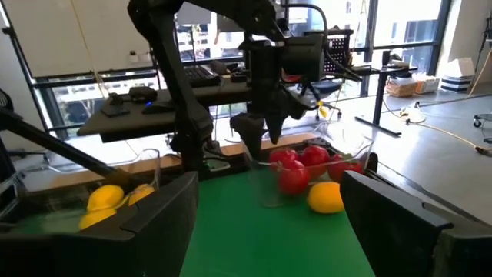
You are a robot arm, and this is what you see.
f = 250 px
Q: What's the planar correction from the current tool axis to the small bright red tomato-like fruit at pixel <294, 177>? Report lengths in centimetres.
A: right: 7.3 / down: 18.9
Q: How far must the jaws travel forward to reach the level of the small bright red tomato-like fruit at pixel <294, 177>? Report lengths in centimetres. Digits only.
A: 33.5
